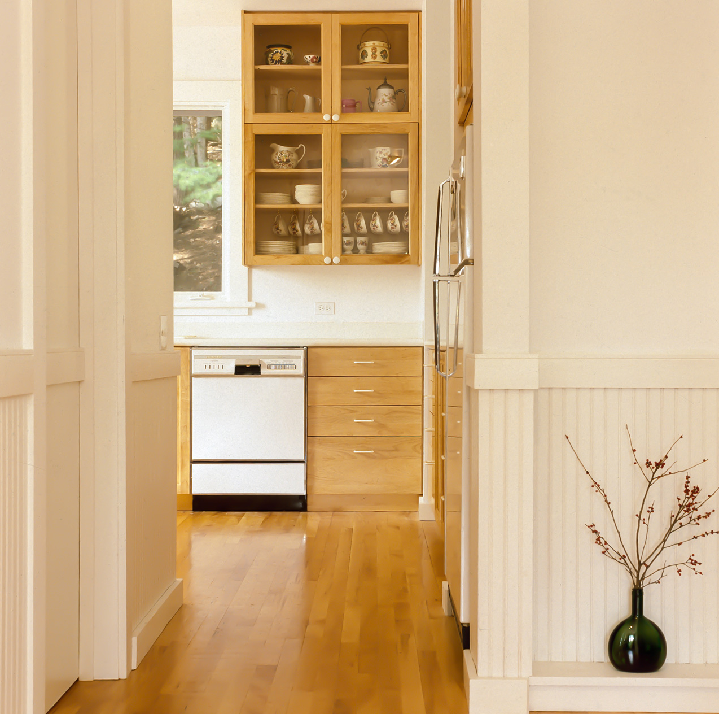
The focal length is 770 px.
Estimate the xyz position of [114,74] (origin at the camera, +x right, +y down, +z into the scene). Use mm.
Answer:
(-647, -745, 2032)

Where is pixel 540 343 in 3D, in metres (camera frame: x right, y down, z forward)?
(0.46, -0.03, 1.94)

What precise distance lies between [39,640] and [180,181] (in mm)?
3689

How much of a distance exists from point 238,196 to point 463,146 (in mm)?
2621

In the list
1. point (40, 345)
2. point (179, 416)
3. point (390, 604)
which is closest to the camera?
point (40, 345)

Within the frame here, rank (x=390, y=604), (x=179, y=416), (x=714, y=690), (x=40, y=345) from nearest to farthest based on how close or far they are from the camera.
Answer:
(x=40, y=345), (x=714, y=690), (x=390, y=604), (x=179, y=416)

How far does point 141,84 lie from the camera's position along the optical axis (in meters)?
2.27

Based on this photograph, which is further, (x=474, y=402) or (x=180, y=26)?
(x=180, y=26)

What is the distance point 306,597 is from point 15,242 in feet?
5.62

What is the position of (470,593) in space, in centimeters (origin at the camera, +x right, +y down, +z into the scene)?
(29, 62, 204)

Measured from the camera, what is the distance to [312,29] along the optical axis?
441 cm

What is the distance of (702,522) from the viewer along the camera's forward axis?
1931 mm

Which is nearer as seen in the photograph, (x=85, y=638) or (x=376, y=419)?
(x=85, y=638)

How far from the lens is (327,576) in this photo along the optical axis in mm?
2946

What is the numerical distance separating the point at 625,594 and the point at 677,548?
18 cm

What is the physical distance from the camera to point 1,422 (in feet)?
4.39

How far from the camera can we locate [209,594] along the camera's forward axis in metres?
2.74

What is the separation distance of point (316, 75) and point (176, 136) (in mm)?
987

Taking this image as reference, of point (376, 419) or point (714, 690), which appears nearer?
point (714, 690)

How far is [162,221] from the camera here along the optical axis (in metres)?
2.48

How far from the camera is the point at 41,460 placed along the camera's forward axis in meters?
1.47

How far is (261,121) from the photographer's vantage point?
4.35m

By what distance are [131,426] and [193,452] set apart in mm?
1961
